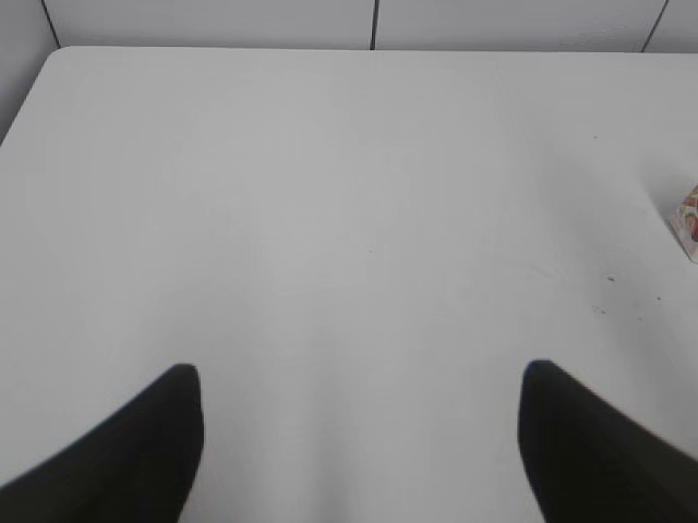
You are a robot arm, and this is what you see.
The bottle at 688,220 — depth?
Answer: The camera is 487 mm from the bottle at 688,220.
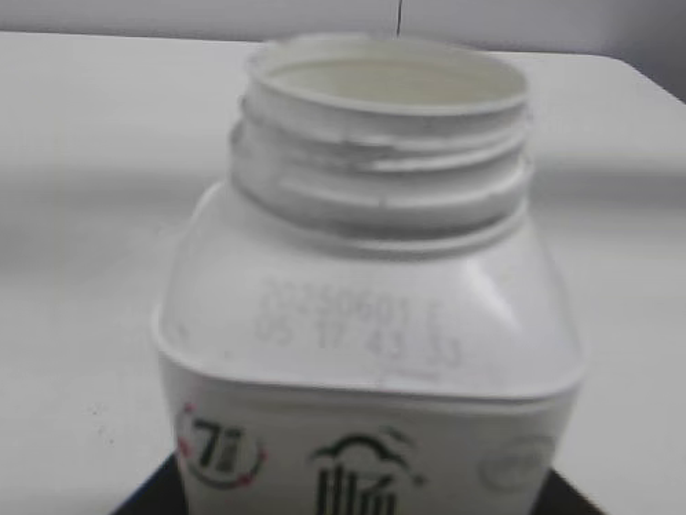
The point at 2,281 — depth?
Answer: The camera is 254 mm from the point at 2,281.
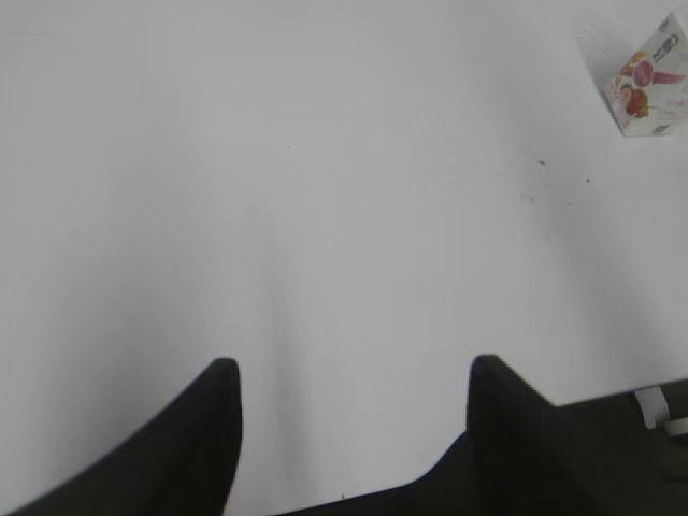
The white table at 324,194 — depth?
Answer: The camera is 392 mm from the white table at 324,194.
